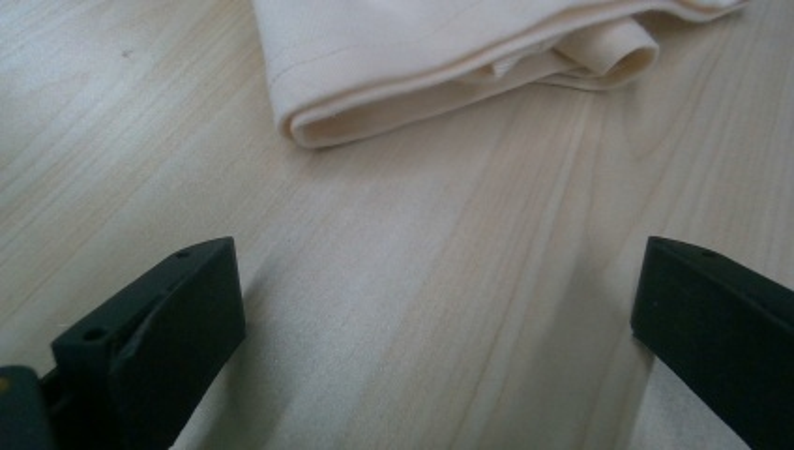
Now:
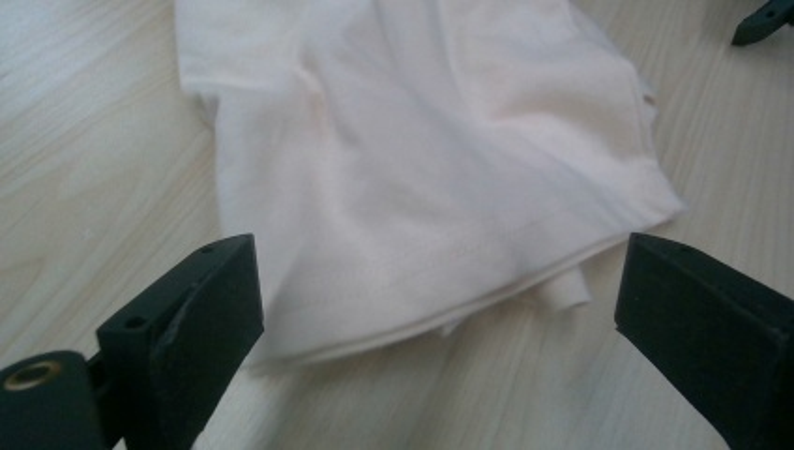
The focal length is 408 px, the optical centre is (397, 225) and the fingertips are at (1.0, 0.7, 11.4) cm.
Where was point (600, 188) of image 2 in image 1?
out of view
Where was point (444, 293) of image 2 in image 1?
[492, 24]
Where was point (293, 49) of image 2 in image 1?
out of view
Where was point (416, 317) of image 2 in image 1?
[465, 50]
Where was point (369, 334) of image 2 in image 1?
[415, 71]
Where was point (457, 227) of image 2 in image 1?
out of view
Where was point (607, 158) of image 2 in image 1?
out of view
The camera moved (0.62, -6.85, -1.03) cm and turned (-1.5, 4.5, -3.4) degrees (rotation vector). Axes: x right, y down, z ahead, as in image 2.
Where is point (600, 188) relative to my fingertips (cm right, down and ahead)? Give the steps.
Match in image 1: out of view, so can't triangulate
Estimated depth ≈ 15.4 cm
Right of the camera = (x − centre x) × depth ÷ focal length = (600 − 397) × 15.4 ÷ 408 = 7.7 cm
Down from the camera = (y − centre y) × depth ÷ focal length = (188 − 225) × 15.4 ÷ 408 = -1.4 cm
Offset = (right, down, depth) − fingertips = (7.7, -1.4, 15.4) − (1.0, 0.7, 11.4) = (6.7, -2.1, 4.0) cm
Would the fingertips close on that exact spot? no
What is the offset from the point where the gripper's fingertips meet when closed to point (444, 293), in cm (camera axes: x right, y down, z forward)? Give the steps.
Match in image 1: (492, 24)
Lens distortion: small
Corrected for the turn = (492, 24) rotated by (1.5, -4.5, 3.4) degrees = (472, 19)
Disparity in y = 19 − 293 = -274 px
Pixels from centre = 19 − 225 = -206 px
Depth = (focal length × move down − pixels from centre × move ahead) ÷ disparity = (408 × (-6.85) − (-206) × (-1.03)) ÷ (-274) = (-2794.8 − 212.18) ÷ (-274) = -3006.98 ÷ (-274) = 11.0 cm
Right of the camera = (x − centre x) × depth ÷ focal length = (444 − 397) × 11.0 ÷ 408 = 1.3 cm
Down from the camera = (y − centre y) × depth ÷ focal length = (293 − 225) × 11.0 ÷ 408 = 1.8 cm
Offset = (right, down, depth) − fingertips = (1.3, 1.8, 11.0) − (1.0, 0.7, 11.4) = (0.3, 1.1, -0.4) cm
Would the fingertips close on that exact spot? yes
